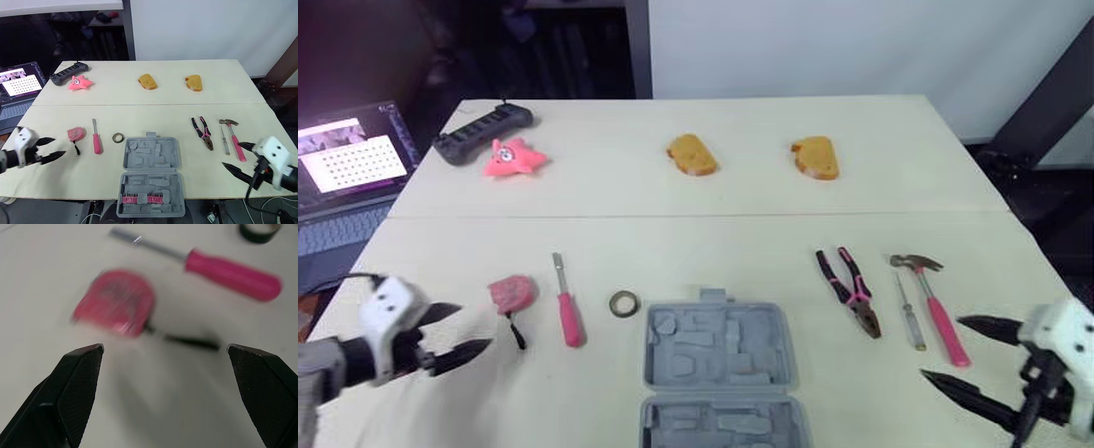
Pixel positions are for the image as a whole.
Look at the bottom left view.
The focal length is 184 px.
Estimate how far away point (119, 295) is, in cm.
15.3
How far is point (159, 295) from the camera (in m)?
0.168
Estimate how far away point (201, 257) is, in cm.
16.8
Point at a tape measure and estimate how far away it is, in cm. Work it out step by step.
Location: (117, 303)
Edges: (107, 329), (124, 270)
Size in pixels = √((124 − 107)² + (329 − 270)²) = 61 px
Physical size ≈ 5.5 cm
Depth = focal length × physical size / size in pixels = 184 × 5.5 / 61 = 16.6 cm
